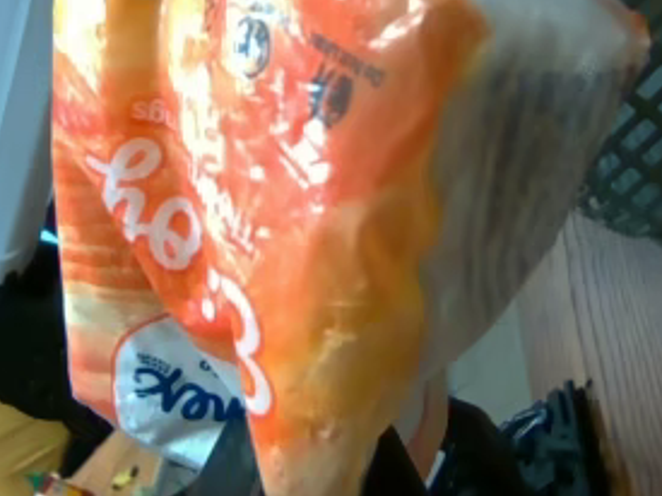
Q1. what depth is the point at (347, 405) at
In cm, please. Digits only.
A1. 7.6

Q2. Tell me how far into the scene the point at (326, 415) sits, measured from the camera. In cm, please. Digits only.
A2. 7.6

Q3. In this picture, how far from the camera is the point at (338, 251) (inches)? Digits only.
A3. 2.8

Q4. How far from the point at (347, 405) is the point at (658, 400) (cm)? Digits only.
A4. 57.5

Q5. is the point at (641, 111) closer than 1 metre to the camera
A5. yes

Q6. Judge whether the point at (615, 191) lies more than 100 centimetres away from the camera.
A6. no

